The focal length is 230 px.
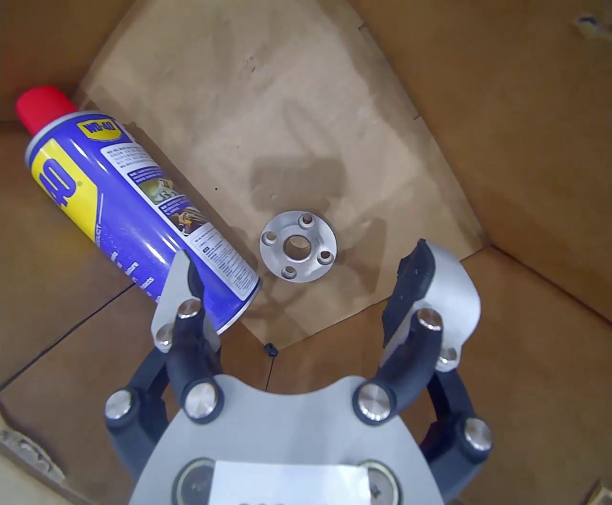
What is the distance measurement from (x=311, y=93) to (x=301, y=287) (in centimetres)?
15.1

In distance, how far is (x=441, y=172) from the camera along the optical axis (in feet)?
0.508

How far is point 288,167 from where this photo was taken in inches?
6.57

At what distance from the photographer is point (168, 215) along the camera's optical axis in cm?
13.8

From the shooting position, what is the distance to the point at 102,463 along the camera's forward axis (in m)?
0.083

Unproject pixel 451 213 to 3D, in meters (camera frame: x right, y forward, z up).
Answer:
(0.116, 0.164, 0.022)

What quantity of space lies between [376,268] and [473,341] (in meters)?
0.084

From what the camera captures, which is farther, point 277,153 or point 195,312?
point 277,153

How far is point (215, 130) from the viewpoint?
0.163 meters

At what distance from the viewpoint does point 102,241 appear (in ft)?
0.442

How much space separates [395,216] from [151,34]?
0.212 meters

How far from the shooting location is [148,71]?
0.151m

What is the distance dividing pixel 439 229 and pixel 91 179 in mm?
233

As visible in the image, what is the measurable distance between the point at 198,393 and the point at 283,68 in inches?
6.92

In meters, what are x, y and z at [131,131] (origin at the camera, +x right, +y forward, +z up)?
(-0.127, 0.170, 0.086)

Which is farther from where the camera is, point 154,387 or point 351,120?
point 351,120

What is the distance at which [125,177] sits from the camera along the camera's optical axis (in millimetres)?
132

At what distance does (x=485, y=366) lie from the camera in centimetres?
10.5

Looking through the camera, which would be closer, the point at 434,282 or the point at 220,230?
the point at 434,282

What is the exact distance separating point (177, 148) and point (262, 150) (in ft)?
0.218

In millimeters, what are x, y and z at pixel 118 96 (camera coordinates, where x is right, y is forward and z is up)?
(-131, 160, 109)
